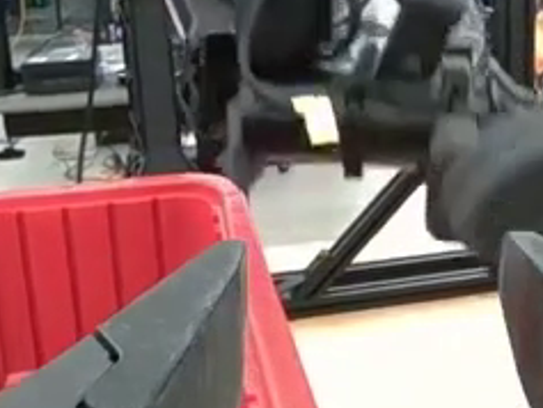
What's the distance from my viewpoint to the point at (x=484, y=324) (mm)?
729
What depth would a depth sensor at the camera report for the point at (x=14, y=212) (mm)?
525
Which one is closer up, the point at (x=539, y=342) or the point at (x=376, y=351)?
point at (x=539, y=342)
